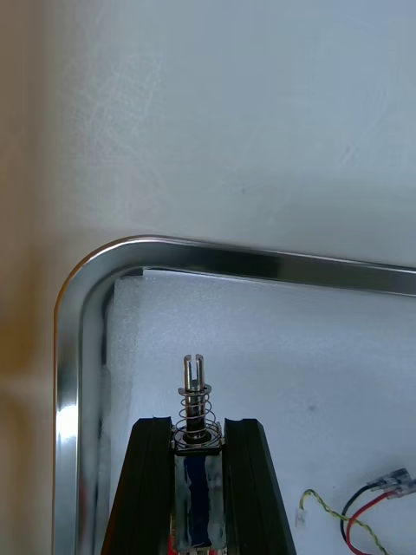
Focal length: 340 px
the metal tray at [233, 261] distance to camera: 130 mm
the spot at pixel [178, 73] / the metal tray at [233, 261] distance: 82 mm
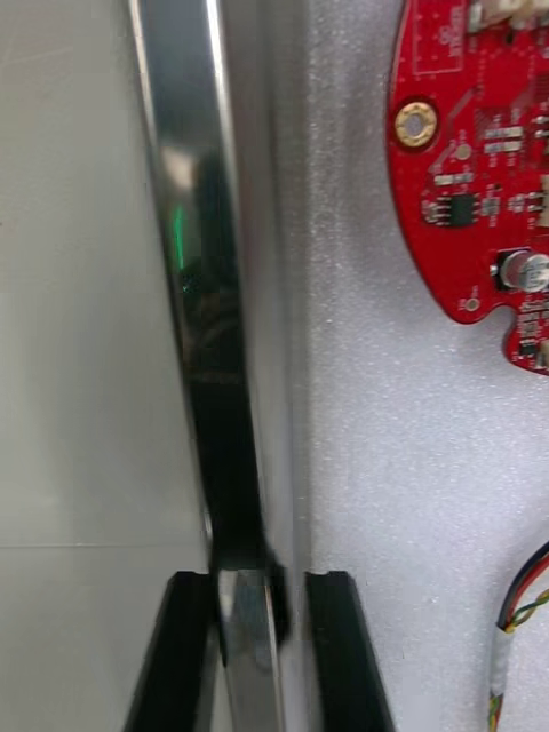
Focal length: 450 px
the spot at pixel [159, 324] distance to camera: 98 mm
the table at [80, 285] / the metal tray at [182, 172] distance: 45 mm
